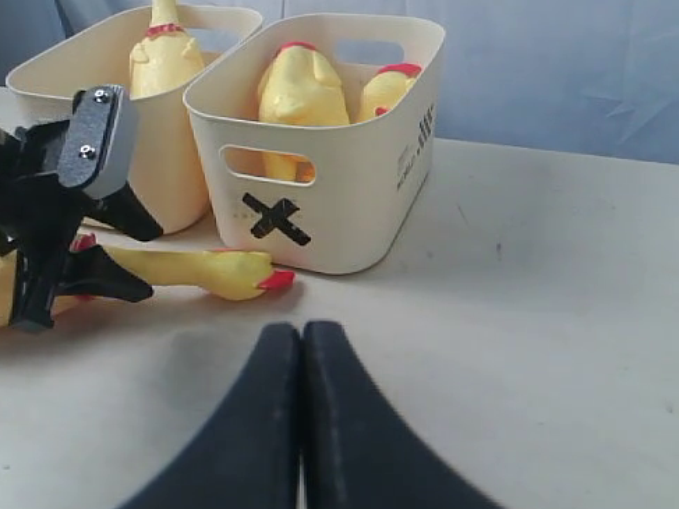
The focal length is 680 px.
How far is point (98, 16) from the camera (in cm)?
107.3
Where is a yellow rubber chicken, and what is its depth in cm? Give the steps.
Pixel: (382, 92)
Edges: (357, 117), (410, 64)
Apparent span = sqrt((410 - 357)**2 + (117 - 64)**2) = 75 px
True span ~ 7.4 cm
Depth = focal length * true span / apparent span = 680 * 7.4 / 75 = 67.1 cm
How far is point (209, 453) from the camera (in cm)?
7.7
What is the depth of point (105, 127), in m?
0.394
